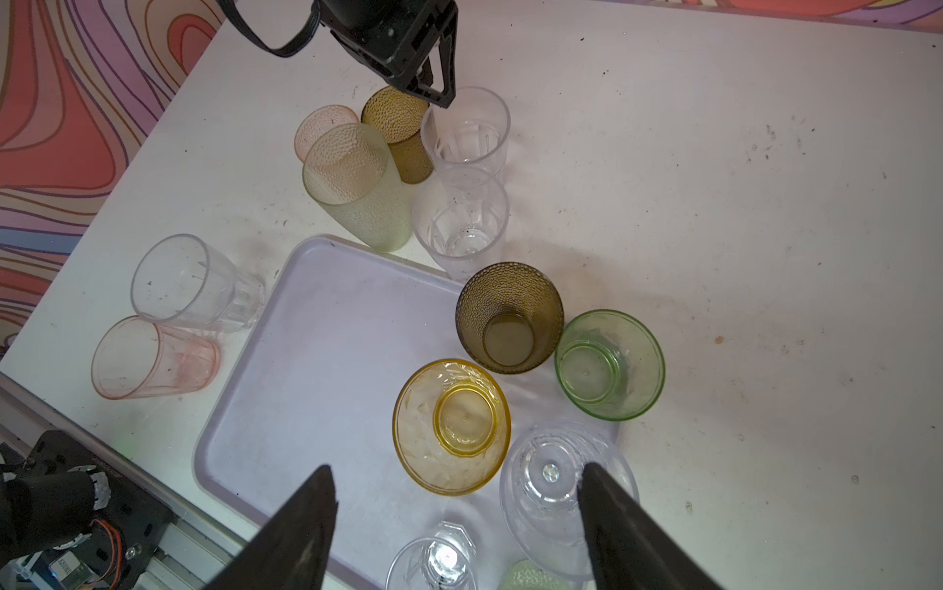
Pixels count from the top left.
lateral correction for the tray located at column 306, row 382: Left.
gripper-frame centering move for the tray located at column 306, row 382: 0.150 meters to the left; 0.149 meters down.
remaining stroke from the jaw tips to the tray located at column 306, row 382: 0.214 meters.
